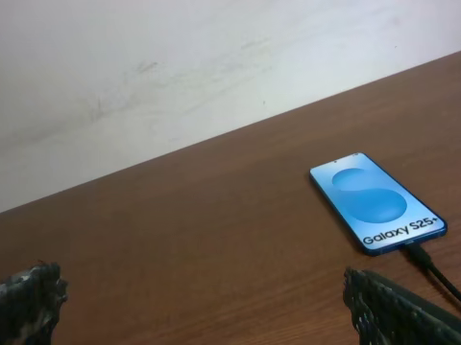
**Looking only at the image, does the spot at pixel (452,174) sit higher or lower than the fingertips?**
Higher.

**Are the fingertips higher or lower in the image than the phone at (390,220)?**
Lower.

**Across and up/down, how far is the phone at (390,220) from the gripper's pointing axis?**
17.5 cm right, 10.2 cm down.

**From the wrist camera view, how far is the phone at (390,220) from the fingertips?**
About 27.0 cm.

